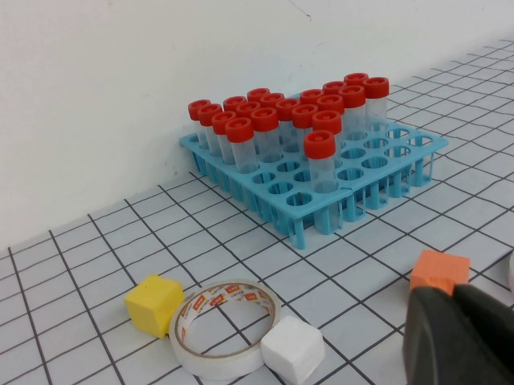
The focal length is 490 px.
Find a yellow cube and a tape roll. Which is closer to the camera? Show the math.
Yellow cube: at (154, 300), depth ≈ 40.1 cm
Tape roll: at (227, 366), depth ≈ 35.8 cm
Comparison: 35.8 < 40.1
Closer to the camera: tape roll
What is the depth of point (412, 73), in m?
0.884
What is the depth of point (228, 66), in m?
0.663
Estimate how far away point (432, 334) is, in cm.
9.3
